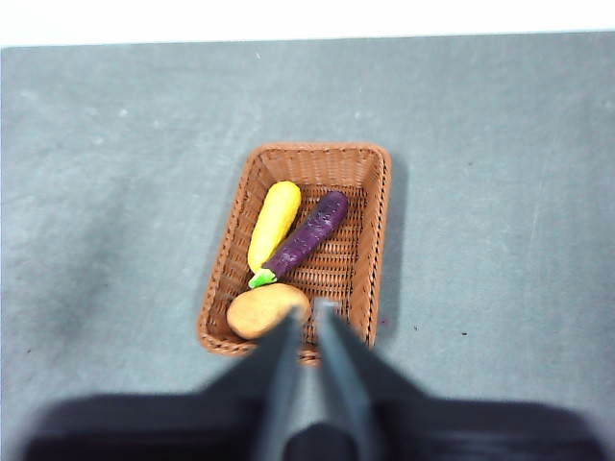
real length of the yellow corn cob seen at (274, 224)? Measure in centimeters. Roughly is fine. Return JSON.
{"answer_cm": 13}
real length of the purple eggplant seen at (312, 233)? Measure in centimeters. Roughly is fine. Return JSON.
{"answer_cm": 15}
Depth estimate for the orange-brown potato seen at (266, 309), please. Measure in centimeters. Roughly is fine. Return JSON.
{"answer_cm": 46}
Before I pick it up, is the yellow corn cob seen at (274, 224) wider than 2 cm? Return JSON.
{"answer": true}
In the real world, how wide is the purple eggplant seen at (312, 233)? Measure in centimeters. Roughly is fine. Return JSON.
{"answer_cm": 3}
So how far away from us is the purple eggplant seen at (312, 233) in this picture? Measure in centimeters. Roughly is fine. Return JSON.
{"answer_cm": 52}
